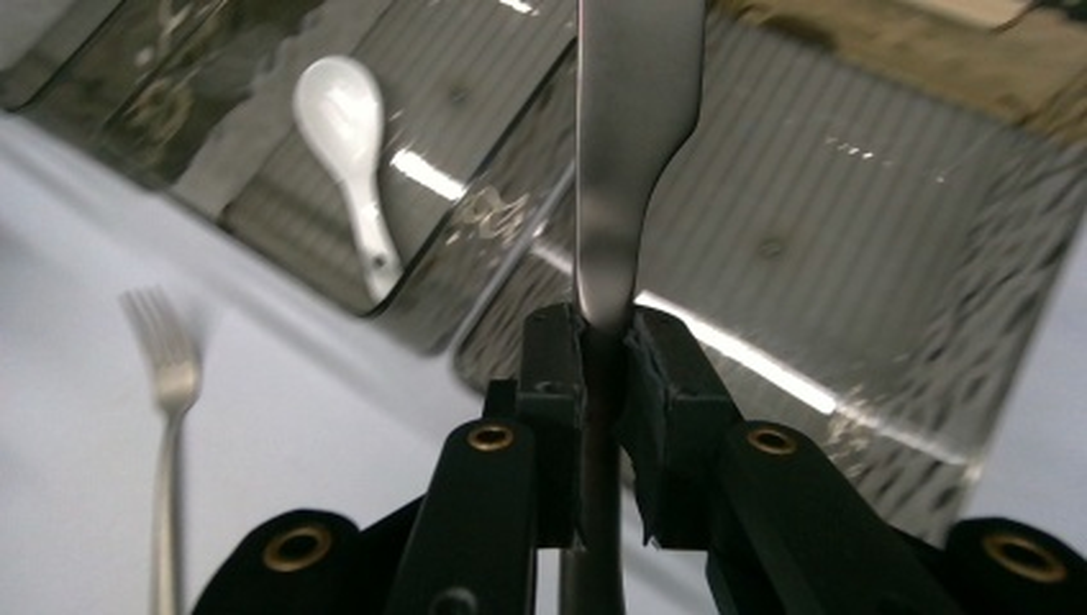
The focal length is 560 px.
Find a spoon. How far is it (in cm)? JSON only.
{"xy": [337, 96], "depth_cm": 28.8}
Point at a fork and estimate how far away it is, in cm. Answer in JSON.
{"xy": [165, 339], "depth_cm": 28.4}
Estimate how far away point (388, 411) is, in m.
0.260
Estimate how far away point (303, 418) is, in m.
0.264
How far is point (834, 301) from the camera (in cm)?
25.1
